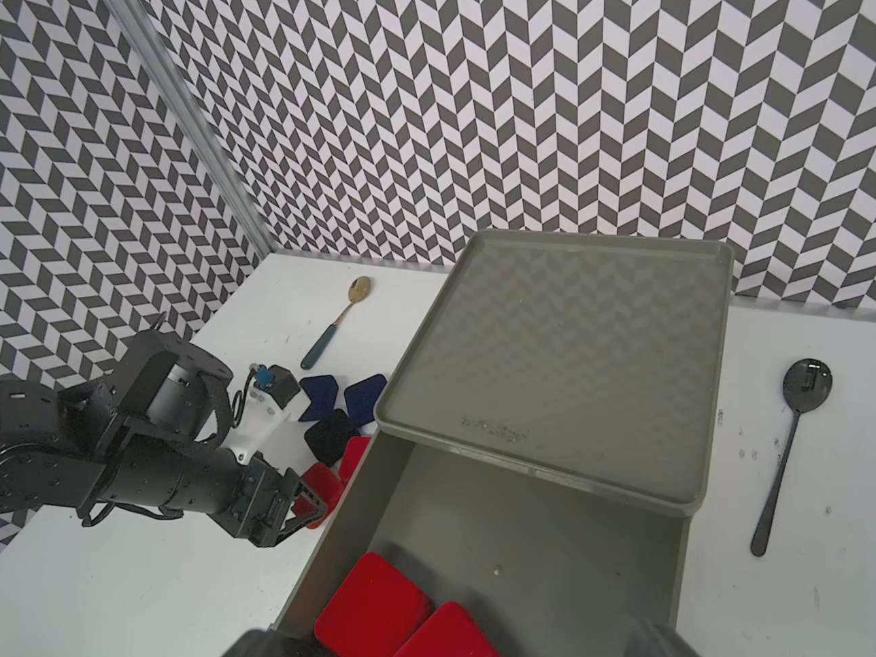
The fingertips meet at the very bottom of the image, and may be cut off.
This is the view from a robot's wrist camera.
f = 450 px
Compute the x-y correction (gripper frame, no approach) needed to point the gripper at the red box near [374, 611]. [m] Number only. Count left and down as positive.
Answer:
0.036, 0.147
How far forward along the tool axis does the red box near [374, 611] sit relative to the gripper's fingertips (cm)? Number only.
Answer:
12.2
